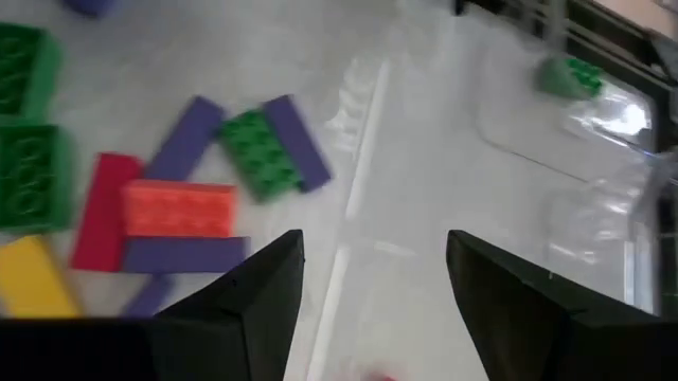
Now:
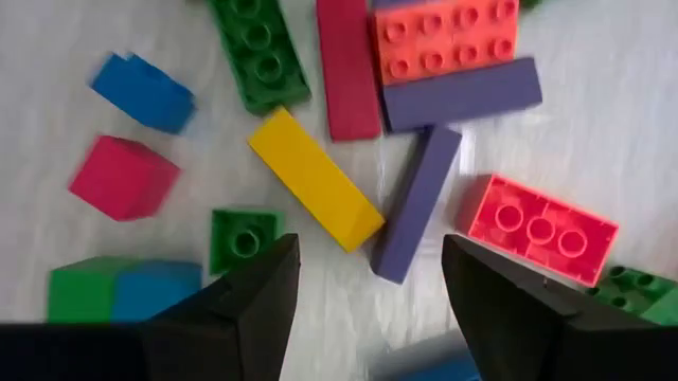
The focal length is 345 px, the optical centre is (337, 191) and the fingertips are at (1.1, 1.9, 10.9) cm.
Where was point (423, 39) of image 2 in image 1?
[160, 211]
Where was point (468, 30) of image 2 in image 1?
[194, 213]
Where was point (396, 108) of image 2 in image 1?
[133, 255]
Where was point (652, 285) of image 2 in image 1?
out of view
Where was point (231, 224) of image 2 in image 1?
out of view
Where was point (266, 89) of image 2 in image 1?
[26, 216]
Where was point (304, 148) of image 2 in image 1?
[37, 273]
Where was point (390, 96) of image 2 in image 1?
[132, 244]
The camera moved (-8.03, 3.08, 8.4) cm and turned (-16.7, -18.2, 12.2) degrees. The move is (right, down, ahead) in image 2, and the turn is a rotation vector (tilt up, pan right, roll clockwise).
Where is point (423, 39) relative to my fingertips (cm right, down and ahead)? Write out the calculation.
Same point in image 1: (160, 211)
Lens distortion: small
Without the rotation = (160, 211) rotated by (16.7, 18.2, -12.2) degrees = (278, 135)
Shift in x = 278 - 423 = -145 px
Pixels from centre = 278 - 337 = -59 px
Depth = (focal length * move right - pixels from centre * move ahead) / shift = (345 * (-8.03) - (-59) * 8.4) / (-145) = (-2770.35 - (-495.6)) / (-145) = -2274.75 / (-145) = 15.7 cm
Right of the camera = (x - centre x) * depth / focal length = (423 - 337) * 15.7 / 345 = 3.9 cm
Down from the camera = (y - centre y) * depth / focal length = (39 - 191) * 15.7 / 345 = -6.9 cm
Offset = (right, down, depth) - fingertips = (3.9, -6.9, 15.7) - (1.1, 1.9, 10.9) = (2.8, -8.8, 4.8) cm
If I closed now, would that point be between the fingertips? no
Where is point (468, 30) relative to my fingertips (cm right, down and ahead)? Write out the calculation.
Same point in image 1: (194, 213)
Lens distortion: small
Without the rotation = (194, 213) rotated by (16.7, 18.2, -12.2) degrees = (307, 130)
Shift in x = 307 - 468 = -161 px
Pixels from centre = 307 - 337 = -30 px
Depth = (focal length * move right - pixels from centre * move ahead) / shift = (345 * (-8.03) - (-30) * 8.4) / (-161) = (-2770.35 - (-252)) / (-161) = -2518.35 / (-161) = 15.6 cm
Right of the camera = (x - centre x) * depth / focal length = (468 - 337) * 15.6 / 345 = 5.9 cm
Down from the camera = (y - centre y) * depth / focal length = (30 - 191) * 15.6 / 345 = -7.3 cm
Offset = (right, down, depth) - fingertips = (5.9, -7.3, 15.6) - (1.1, 1.9, 10.9) = (4.8, -9.2, 4.7) cm
If I closed now, would that point be between the fingertips? no
